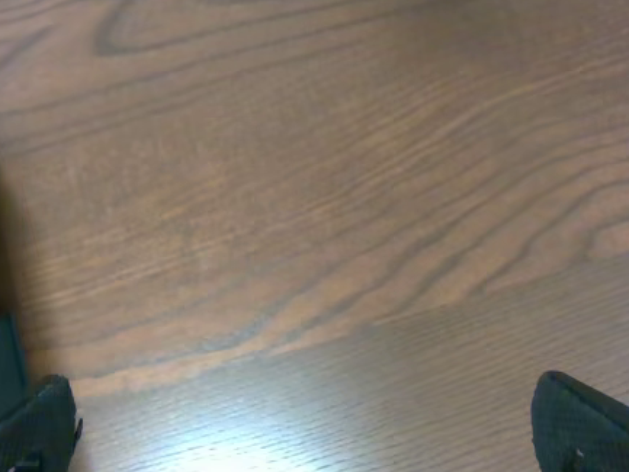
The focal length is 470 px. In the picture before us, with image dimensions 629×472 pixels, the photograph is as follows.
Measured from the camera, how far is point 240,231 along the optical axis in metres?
0.331

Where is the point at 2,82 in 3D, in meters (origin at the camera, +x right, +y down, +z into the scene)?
(-0.244, -0.120, 0.355)

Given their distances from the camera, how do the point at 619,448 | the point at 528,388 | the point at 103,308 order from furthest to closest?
1. the point at 103,308
2. the point at 528,388
3. the point at 619,448

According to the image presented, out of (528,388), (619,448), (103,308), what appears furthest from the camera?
(103,308)

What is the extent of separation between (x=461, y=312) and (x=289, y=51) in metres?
0.217

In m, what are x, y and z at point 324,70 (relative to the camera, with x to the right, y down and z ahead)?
(0.007, -0.117, 0.334)

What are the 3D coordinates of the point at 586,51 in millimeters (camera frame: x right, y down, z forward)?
(181, -123, 320)

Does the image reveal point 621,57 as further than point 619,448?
Yes

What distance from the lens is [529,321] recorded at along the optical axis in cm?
31.1

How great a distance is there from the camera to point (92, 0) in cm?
35.4

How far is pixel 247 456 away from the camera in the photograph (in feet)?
1.050

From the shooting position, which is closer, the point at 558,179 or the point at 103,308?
the point at 558,179

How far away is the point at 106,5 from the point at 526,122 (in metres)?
0.318

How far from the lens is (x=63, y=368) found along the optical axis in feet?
1.100

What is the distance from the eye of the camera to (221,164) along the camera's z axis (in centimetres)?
33.6

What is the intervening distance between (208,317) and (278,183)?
0.106 metres

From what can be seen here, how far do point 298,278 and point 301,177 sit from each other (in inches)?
2.75

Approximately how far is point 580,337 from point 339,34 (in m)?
0.260

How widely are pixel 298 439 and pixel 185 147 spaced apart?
0.720 feet

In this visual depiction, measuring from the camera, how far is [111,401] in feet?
1.085

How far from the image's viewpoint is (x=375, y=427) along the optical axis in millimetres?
315

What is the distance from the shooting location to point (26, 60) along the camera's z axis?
35.5 cm

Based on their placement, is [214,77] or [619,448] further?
[214,77]
